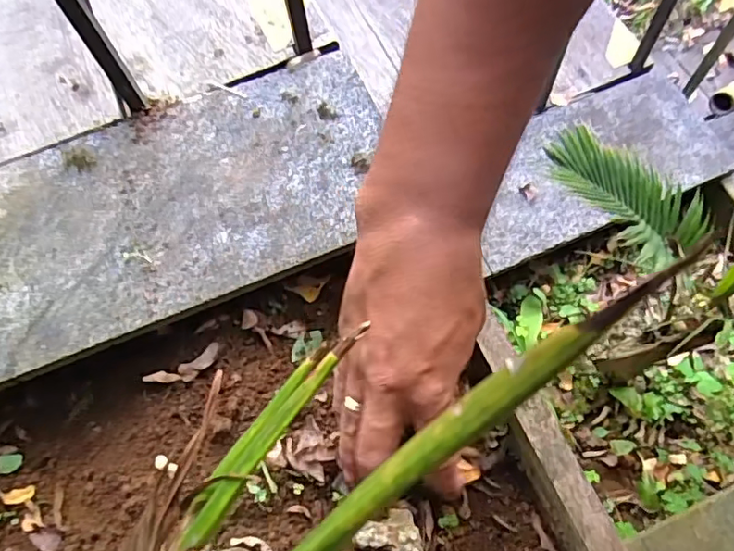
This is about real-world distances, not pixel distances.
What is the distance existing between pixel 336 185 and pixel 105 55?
0.165 m

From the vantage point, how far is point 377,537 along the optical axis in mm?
351

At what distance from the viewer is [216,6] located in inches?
17.84

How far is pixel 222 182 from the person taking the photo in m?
0.391

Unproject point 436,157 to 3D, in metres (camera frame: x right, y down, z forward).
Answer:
(0.033, -0.056, 0.268)

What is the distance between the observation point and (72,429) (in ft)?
1.287

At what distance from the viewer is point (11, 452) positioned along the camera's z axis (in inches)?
14.96

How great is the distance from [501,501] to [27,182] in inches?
14.97

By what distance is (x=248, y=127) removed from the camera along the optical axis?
0.407 m

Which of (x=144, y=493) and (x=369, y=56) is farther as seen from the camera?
(x=369, y=56)

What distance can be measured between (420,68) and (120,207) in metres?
0.230

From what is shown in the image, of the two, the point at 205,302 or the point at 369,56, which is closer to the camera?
the point at 205,302

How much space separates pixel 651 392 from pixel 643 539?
172 millimetres

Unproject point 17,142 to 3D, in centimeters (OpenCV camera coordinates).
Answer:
(-24.6, -9.4, 40.8)

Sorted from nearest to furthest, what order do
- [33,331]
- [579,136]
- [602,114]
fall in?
[33,331] < [579,136] < [602,114]

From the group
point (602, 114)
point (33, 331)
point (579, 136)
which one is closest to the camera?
point (33, 331)

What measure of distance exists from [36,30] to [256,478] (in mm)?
378

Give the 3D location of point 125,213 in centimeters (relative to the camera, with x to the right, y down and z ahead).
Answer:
(-15.9, -4.1, 38.3)

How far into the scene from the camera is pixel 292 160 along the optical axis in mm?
396

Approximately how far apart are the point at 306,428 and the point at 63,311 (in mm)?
168

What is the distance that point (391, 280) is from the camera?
29.2 cm

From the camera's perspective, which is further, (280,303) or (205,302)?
(280,303)

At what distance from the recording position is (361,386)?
31.8cm
